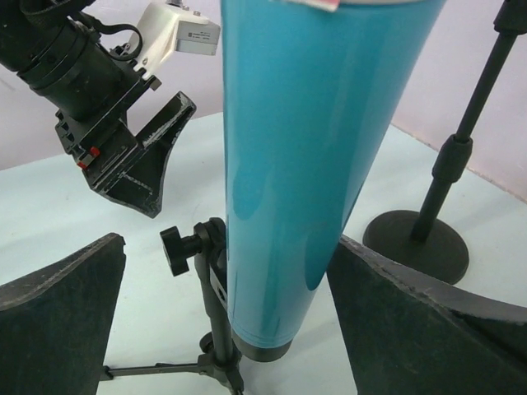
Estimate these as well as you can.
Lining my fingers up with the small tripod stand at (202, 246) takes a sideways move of 1.0 centimeters left.
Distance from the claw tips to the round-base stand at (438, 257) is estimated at 33.2 centimeters.
